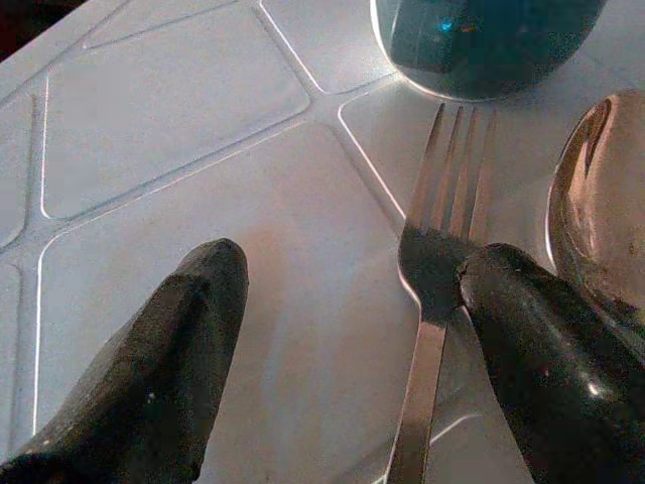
- camera depth of point <431, 278> (centimeters): 10
- less depth (point <430, 336> vs point <84, 251>): point <430, 336>
- depth to the fork at <434, 292> (centimeters): 10
- point <431, 278>–the spoon at <594, 192> distance (centimeters): 5
- farther object (point <358, 383> | point <114, 249>): point <114, 249>
- camera distance difference the spoon at <594, 192> vs point <461, 425> (centimeters): 2
- distance from the fork at <434, 292> to point <461, 425> (centimeters): 3
- depth reading for point <619, 111> (centimeters): 11
